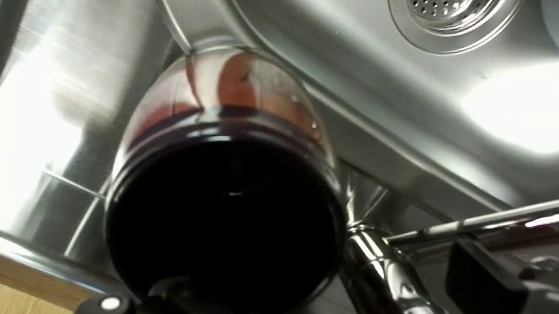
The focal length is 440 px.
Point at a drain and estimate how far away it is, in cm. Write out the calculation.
Pixel: (444, 25)
Edge pixels: (396, 26), (504, 26)
Apparent span = 504 - 396 = 108 px
Actual span ≈ 9.1 cm
Distance from the camera = focal length * actual span / apparent span = 440 * 9.1 / 108 = 37.1 cm
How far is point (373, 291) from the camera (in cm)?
23.2
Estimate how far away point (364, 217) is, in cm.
28.9
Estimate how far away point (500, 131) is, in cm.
40.1
